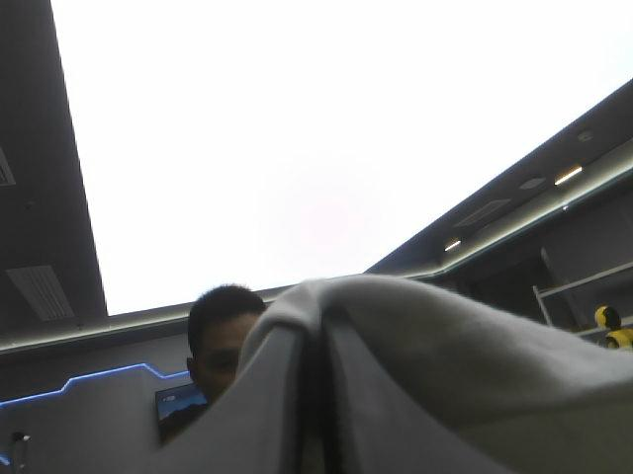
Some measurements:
I'm trying to figure out if the spot at pixel (x=78, y=413) or the spot at pixel (x=86, y=59) is closer to the camera. Which? Answer in a sentence. Answer: Between the spot at pixel (x=78, y=413) and the spot at pixel (x=86, y=59), the one closer to the camera is the spot at pixel (x=86, y=59).
Find the distance between the spot at pixel (x=86, y=59) and the spot at pixel (x=68, y=367). Answer in a sentence. Answer: A string stretched from the spot at pixel (x=86, y=59) to the spot at pixel (x=68, y=367) would measure 5.09 m.
Estimate the real-world distance between the spot at pixel (x=92, y=160) and the spot at pixel (x=360, y=156). Answer in a sentence. Answer: The Euclidean distance from the spot at pixel (x=92, y=160) to the spot at pixel (x=360, y=156) measures 1.31 m.
Along the camera's viewing axis, how much farther is the spot at pixel (x=182, y=245) than the spot at pixel (x=92, y=160)? Answer in a sentence. Answer: The distance from the camera to the spot at pixel (x=182, y=245) minus the distance to the spot at pixel (x=92, y=160) comes out to 1.05 m.
